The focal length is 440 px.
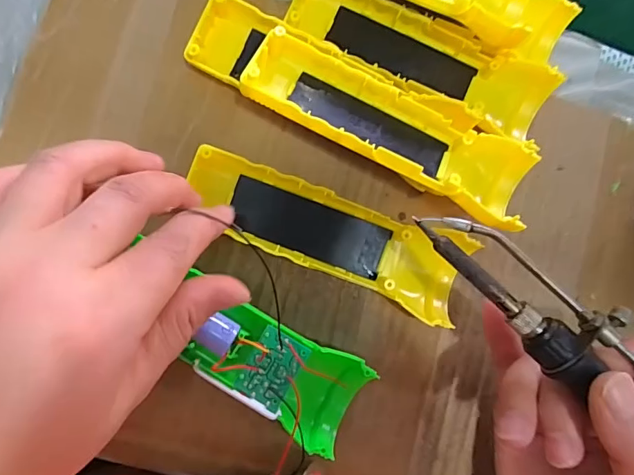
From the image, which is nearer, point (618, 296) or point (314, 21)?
point (314, 21)

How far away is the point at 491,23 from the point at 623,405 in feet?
0.643

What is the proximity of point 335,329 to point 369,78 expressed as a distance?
0.143 meters

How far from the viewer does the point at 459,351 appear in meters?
0.273

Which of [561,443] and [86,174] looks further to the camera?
[561,443]

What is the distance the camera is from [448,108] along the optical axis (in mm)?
252

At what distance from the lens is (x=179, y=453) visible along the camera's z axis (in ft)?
0.772

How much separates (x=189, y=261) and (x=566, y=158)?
10.12 inches

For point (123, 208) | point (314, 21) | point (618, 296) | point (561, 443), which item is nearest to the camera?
point (123, 208)

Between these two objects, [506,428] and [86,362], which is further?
[506,428]

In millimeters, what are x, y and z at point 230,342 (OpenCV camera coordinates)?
(-43, 51, 213)

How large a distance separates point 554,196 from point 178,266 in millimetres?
248

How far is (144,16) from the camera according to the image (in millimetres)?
247

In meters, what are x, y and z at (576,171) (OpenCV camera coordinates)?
(0.168, -0.043, 0.302)

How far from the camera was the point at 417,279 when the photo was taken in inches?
10.63

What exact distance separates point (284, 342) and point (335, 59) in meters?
0.155

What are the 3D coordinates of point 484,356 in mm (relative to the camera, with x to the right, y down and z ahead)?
(99, 71, 273)

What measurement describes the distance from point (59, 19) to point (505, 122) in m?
0.274

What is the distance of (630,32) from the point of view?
0.912 metres

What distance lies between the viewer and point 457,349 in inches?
10.73

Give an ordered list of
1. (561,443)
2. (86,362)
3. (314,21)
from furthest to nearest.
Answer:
(314,21)
(561,443)
(86,362)

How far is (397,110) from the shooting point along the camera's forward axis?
253 mm

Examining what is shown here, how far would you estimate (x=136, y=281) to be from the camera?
0.147m
